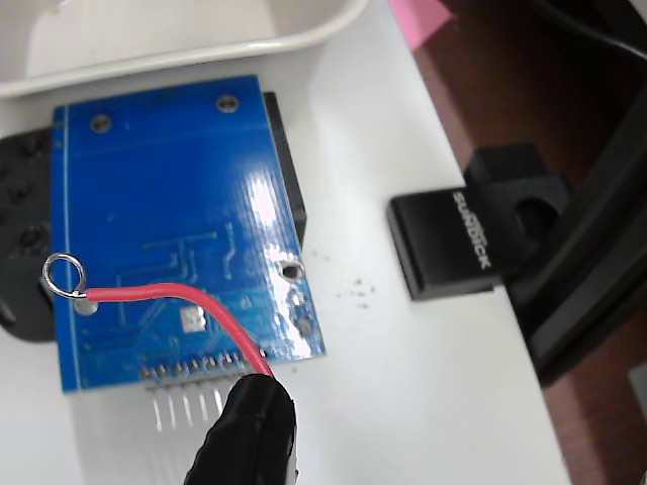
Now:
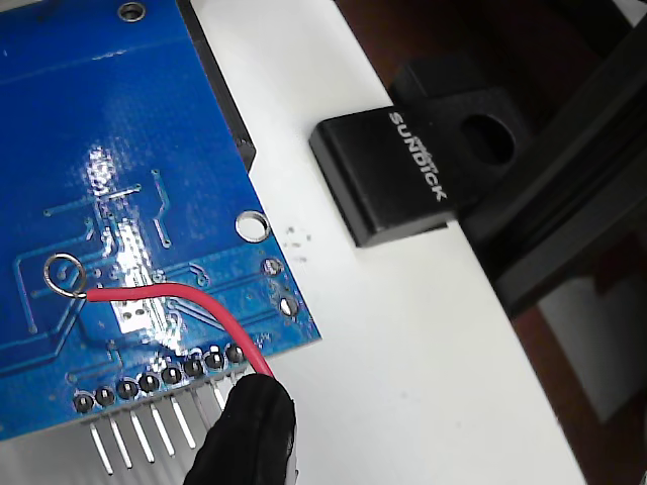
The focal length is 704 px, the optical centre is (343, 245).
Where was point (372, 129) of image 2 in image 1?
[434, 206]
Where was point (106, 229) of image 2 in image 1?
[186, 261]
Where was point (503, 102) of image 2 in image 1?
[559, 187]
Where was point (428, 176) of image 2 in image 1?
[477, 247]
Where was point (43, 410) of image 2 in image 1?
[120, 375]
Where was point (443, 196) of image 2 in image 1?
[487, 265]
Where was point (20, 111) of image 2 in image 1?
[135, 171]
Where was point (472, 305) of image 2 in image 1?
[504, 358]
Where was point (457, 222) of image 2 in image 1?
[503, 287]
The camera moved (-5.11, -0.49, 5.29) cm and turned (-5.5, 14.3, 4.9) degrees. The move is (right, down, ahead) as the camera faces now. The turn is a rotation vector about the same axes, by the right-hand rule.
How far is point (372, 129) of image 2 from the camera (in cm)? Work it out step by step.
Match in image 1: (434, 206)
Lens distortion: small
With the camera's turn undone = (434, 206) rotated by (5.5, -14.3, -4.9) degrees = (251, 137)
Disparity in x = 251 - 372 = -121 px
Pixels from centre = 251 - 343 = -92 px
Depth = (focal length * move right - pixels from centre * move ahead) / disparity = (704 * (-5.11) - (-92) * 5.29) / (-121) = (-3597.44 - (-486.68)) / (-121) = -3110.76 / (-121) = 25.7 cm
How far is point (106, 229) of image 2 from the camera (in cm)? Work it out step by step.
Match in image 1: (186, 261)
Lens distortion: too large to triangulate
Estimated depth: about 14.9 cm
